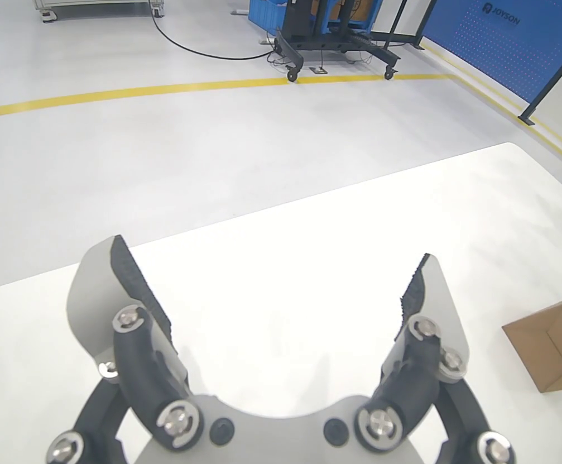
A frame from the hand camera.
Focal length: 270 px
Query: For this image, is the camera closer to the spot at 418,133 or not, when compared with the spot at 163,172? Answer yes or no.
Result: no
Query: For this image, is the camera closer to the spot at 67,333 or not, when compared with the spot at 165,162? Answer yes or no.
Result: yes
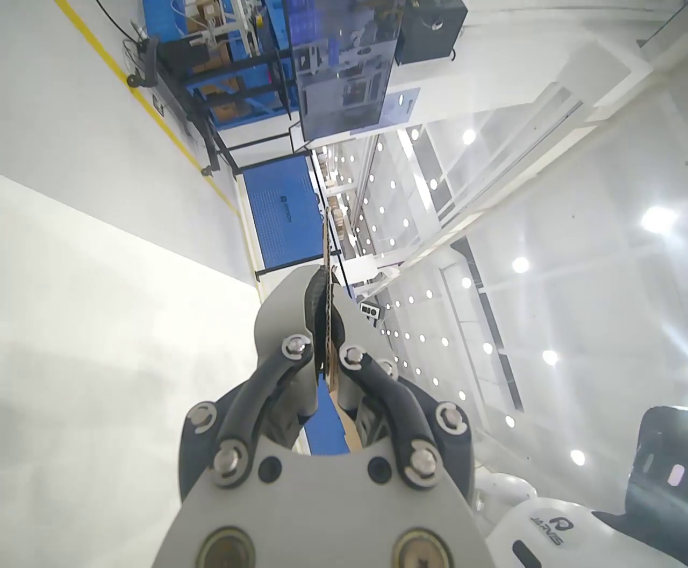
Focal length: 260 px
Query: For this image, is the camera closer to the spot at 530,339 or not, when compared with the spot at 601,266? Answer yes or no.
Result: no
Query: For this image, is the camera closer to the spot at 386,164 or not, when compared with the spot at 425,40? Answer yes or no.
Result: no
